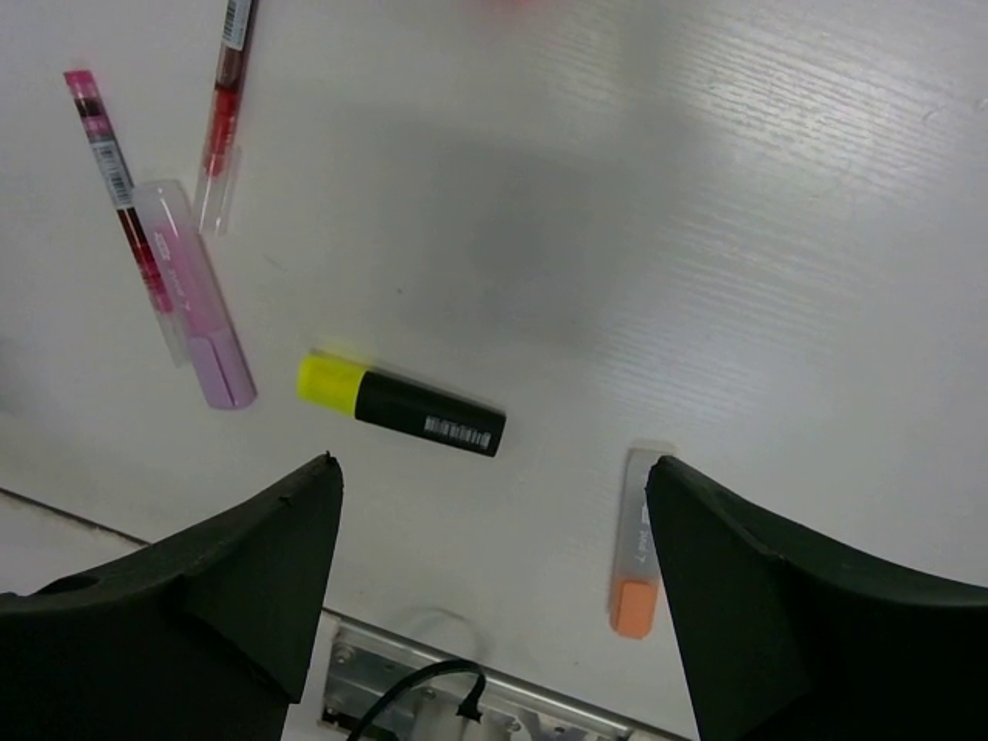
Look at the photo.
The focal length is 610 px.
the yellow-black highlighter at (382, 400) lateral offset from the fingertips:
left: 2.2 in
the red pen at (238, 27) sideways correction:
left: 4.0 in
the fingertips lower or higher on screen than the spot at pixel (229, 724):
higher
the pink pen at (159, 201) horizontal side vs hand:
left
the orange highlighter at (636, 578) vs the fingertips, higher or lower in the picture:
lower
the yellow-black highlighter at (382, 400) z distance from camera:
11.8 in
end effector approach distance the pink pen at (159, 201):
6.5 in
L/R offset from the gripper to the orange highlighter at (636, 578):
right: 2.9 in
